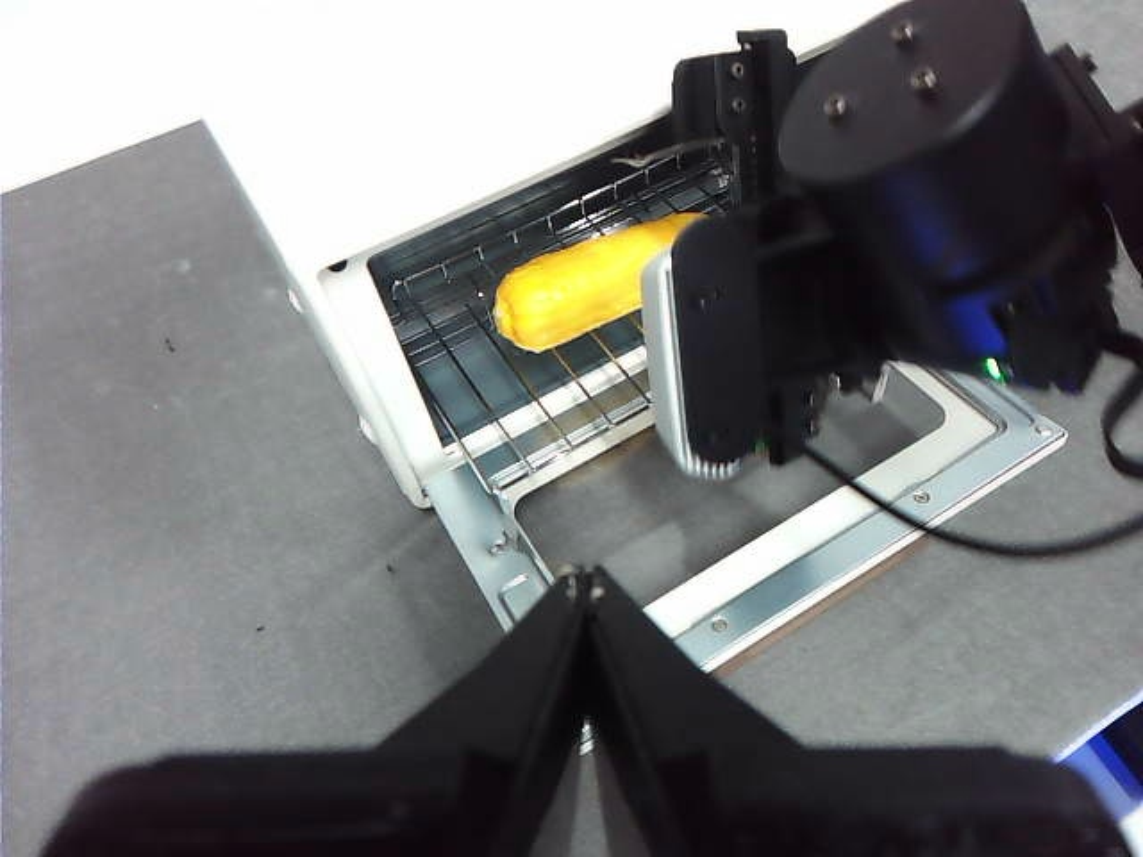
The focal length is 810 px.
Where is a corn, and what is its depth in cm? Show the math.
Location: (581, 295)
Edges: (587, 240), (621, 317)
Size in pixels = √((621 − 587)² + (317 − 240)²) = 84 px
Actual size ≈ 4.0 cm
Distance from the camera = focal length × actual size ÷ size in pixels = 810 × 4.0 ÷ 84 = 38.6 cm
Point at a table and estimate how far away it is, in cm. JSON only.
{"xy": [163, 449], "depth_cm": 51.1}
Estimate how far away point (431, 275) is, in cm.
50.3
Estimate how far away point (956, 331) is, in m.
0.215
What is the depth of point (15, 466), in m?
0.515
